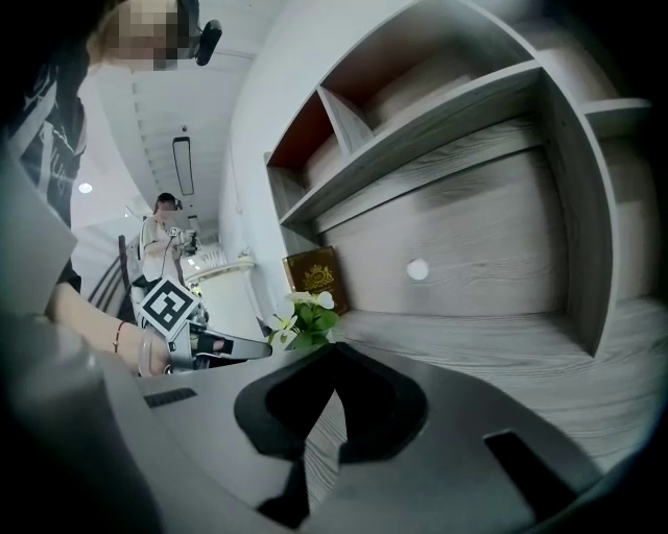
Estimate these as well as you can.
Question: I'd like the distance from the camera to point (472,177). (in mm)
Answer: 198 mm

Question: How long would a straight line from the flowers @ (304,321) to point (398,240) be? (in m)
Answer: 0.263 m

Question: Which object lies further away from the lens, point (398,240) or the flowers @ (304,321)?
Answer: point (398,240)

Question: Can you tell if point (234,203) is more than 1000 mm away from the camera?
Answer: yes

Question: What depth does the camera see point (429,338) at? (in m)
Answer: 0.247 m

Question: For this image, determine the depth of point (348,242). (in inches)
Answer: 17.9 in

